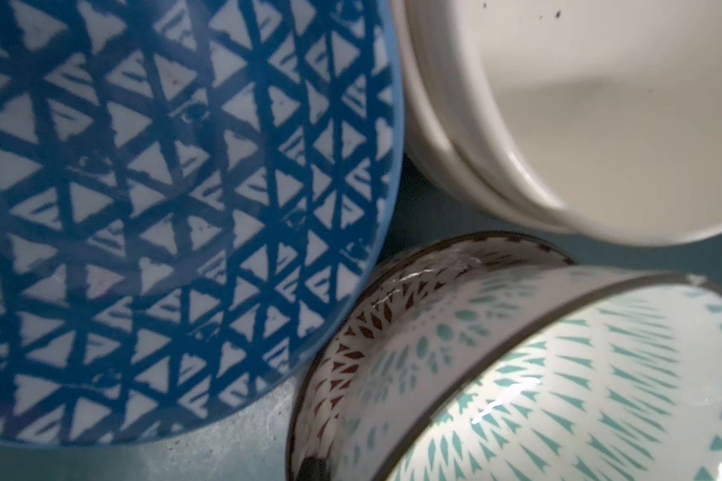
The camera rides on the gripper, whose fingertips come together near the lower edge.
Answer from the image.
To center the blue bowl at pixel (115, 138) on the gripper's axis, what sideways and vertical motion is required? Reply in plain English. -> In the wrist camera view, aligning the jaws with the blue bowl takes a move of 61 millimetres to the left and 74 millimetres up.
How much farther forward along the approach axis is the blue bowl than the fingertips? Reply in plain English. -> Measured along the approach axis, the fingertips are short of the blue bowl by 41 millimetres.
